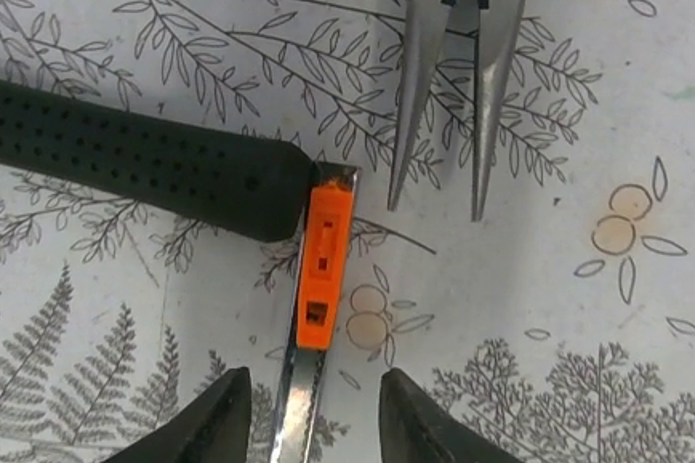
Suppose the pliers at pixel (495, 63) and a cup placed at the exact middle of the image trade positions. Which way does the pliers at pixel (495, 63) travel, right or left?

left

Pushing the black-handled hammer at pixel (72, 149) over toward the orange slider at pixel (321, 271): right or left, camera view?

right

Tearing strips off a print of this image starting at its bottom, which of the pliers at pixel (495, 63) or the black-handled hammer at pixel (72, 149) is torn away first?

the black-handled hammer

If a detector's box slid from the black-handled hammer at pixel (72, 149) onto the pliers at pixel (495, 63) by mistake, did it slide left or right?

right

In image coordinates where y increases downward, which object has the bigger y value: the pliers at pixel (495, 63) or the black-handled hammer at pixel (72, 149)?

the black-handled hammer

